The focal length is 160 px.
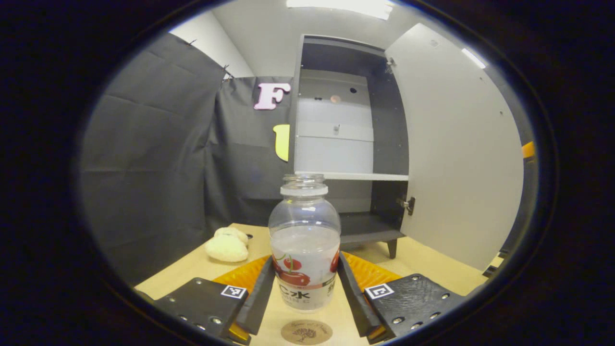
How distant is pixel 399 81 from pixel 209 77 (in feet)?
3.76

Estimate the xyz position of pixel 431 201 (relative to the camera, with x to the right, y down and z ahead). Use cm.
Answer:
(28.7, 6.9, 26.3)

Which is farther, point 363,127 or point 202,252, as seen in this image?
point 363,127

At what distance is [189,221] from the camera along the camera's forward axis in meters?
0.61

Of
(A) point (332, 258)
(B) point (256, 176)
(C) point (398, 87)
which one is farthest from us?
(B) point (256, 176)

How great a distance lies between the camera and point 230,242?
36.7 cm

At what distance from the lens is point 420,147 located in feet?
1.01

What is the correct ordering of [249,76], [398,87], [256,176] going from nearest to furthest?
[398,87], [256,176], [249,76]

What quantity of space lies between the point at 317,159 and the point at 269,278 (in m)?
0.53

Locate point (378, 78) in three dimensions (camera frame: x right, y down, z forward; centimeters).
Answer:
(31.2, -47.2, 48.3)

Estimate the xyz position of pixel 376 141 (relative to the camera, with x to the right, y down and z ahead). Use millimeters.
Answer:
(294, -158, 580)

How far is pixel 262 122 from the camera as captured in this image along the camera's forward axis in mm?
944

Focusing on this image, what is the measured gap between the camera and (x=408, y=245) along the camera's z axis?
43.9 centimetres

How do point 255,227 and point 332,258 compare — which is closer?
point 332,258

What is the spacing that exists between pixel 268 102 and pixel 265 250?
3.424 feet

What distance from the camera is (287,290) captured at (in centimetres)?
10.2

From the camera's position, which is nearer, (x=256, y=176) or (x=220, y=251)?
(x=220, y=251)

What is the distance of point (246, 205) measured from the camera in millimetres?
836

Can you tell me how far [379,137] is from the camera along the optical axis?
1.837 feet

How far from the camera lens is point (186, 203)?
0.61 m

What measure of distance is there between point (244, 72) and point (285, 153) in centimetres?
196.0

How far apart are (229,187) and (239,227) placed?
0.30 m

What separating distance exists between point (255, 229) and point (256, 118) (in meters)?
0.78
